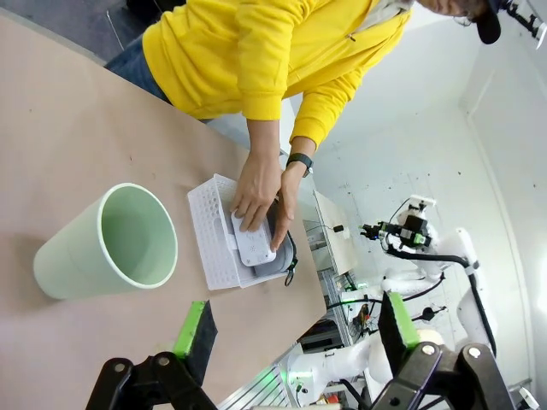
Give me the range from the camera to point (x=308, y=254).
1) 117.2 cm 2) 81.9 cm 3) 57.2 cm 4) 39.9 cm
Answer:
1
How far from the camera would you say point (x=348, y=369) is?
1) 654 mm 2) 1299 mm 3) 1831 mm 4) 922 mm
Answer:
4
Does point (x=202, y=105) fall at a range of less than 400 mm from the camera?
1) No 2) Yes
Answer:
1
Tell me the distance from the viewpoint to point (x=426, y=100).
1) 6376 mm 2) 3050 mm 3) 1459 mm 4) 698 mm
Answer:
2
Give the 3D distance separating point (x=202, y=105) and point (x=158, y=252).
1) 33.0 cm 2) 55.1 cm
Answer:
2
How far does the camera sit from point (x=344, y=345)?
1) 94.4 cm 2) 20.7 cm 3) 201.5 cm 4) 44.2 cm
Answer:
3
